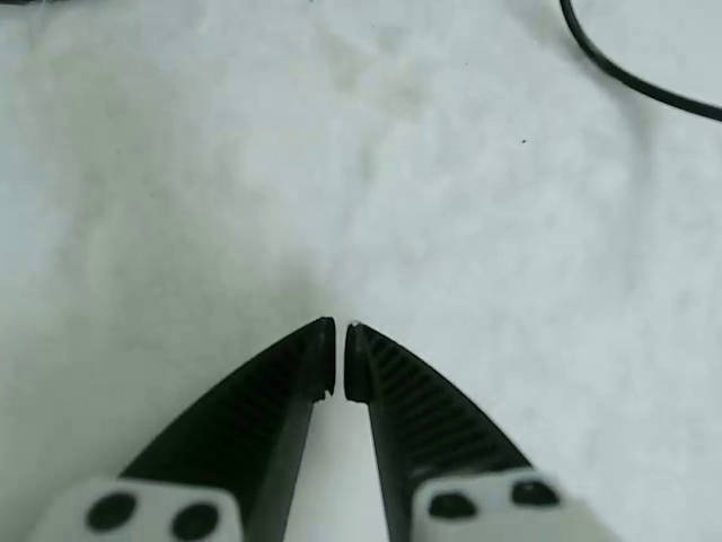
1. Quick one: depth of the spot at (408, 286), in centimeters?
14.7
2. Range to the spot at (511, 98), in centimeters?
15.7
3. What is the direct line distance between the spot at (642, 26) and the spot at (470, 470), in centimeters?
15.1
